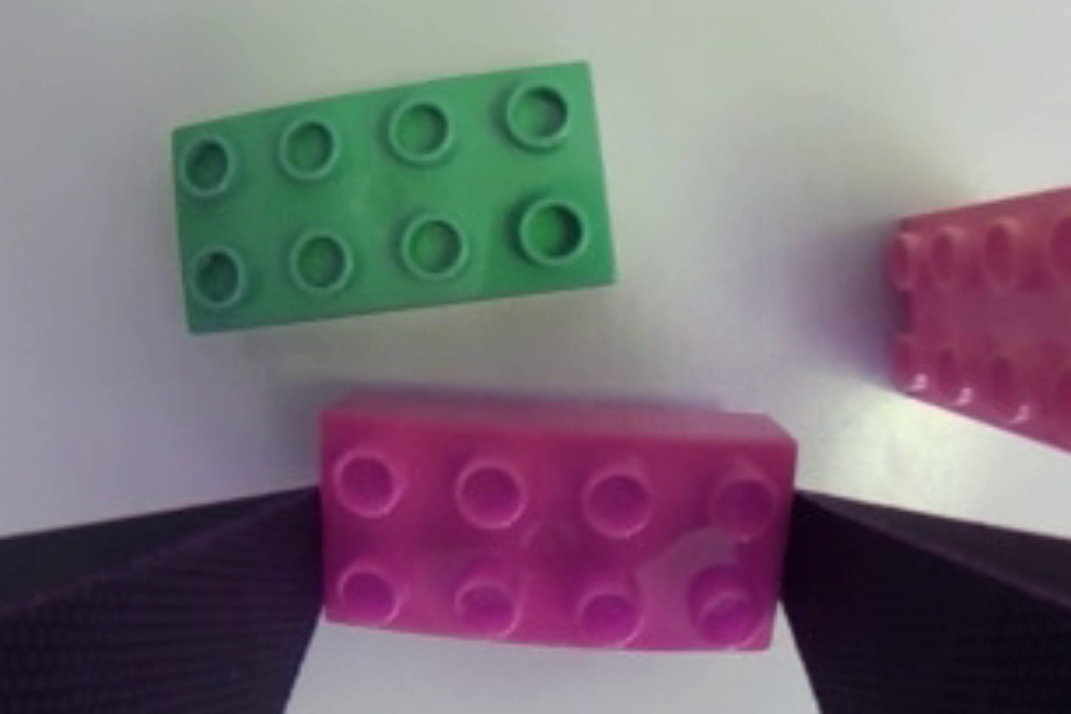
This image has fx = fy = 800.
Q: How wide is the green brick located at 393,190 where the fingers would close on it? Use cm. Roughly is fine.
A: ~3 cm
Q: For this image, determine the depth of the green brick located at 393,190. Use cm. Roughly is fine.
A: ~11 cm
Q: How far does the green brick located at 393,190 sit from the magenta brick located at 551,523? Use cm. Roughly is fine.
A: ~5 cm
